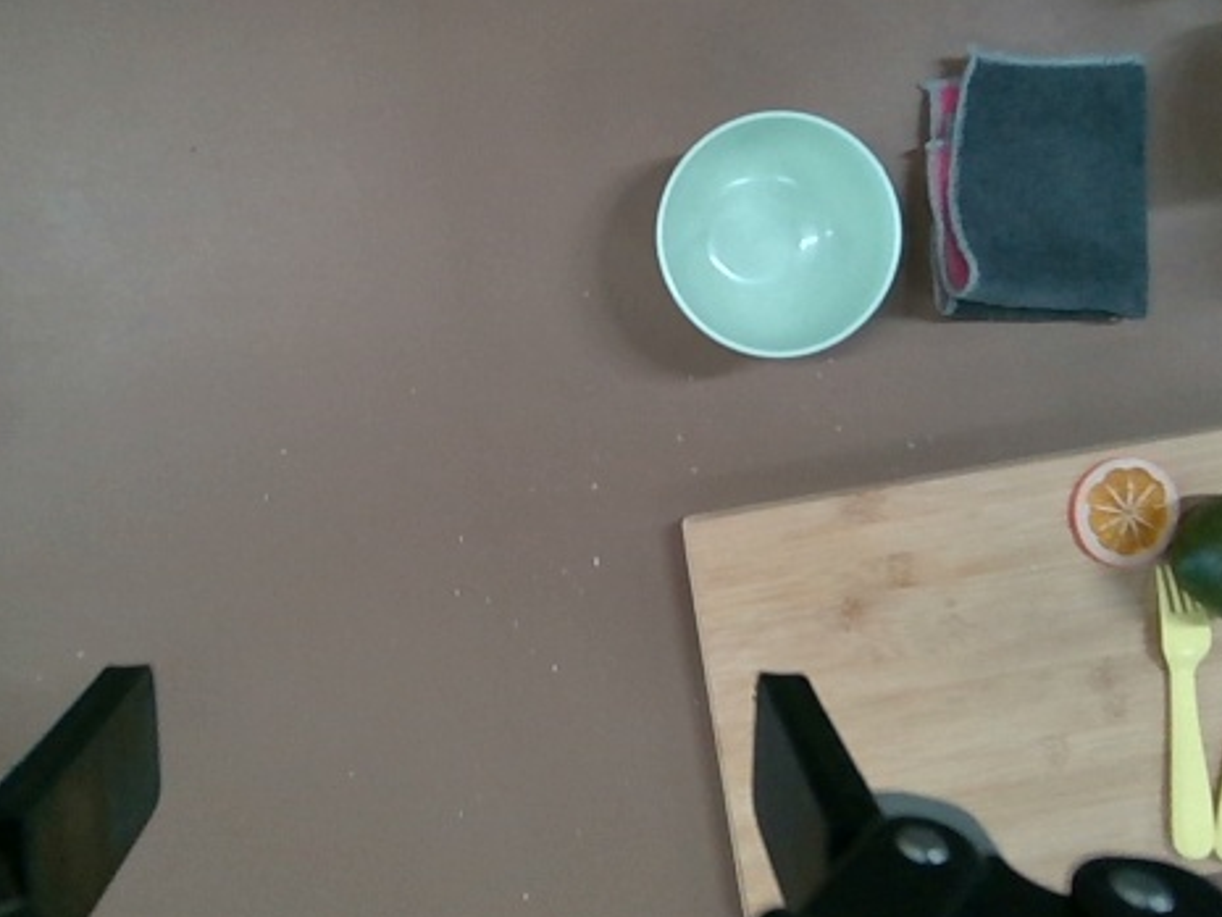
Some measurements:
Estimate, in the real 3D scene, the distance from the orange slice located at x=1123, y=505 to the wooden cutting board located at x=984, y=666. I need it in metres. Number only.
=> 0.11
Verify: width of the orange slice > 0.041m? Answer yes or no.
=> Yes.
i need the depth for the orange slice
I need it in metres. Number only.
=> 0.53
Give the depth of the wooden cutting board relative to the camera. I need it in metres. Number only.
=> 0.54
